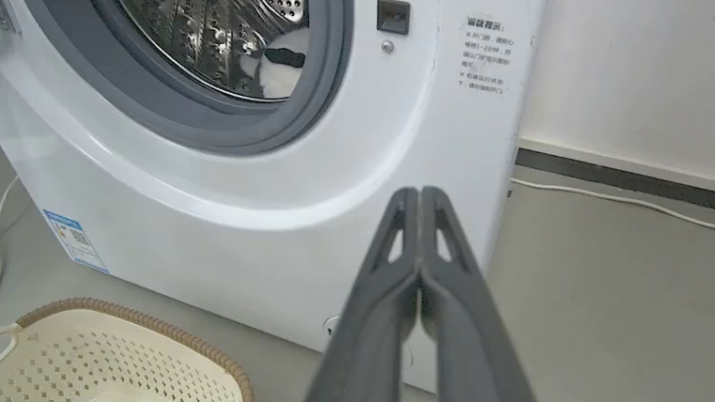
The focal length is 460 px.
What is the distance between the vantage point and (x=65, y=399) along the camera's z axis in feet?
1.940

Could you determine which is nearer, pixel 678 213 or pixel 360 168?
pixel 360 168

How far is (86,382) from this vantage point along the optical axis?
60.5 centimetres

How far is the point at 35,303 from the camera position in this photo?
29.03 inches

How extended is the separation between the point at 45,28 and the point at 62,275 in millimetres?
455

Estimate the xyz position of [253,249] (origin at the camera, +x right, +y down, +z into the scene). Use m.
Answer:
(-0.112, 0.051, 0.517)

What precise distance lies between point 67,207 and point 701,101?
3.156 ft

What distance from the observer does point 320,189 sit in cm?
43.8

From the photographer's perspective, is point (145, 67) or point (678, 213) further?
point (678, 213)

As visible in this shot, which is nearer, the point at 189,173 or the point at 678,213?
the point at 189,173

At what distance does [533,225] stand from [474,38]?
604 millimetres

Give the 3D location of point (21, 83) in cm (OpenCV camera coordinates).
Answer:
(-35.6, -12.6, 51.1)

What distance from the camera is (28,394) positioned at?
1.811ft

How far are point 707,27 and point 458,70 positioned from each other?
0.602m

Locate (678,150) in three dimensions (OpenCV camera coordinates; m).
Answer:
(0.571, -0.089, 0.758)

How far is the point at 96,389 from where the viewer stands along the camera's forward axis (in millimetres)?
612

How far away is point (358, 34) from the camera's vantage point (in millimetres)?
323

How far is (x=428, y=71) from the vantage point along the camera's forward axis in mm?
308

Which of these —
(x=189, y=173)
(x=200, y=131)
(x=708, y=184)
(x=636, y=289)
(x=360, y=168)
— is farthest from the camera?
(x=708, y=184)

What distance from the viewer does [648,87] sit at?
2.345 feet

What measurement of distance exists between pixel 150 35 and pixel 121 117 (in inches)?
3.99

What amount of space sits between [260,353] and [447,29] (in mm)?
521

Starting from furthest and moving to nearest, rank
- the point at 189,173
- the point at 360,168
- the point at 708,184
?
the point at 708,184, the point at 189,173, the point at 360,168
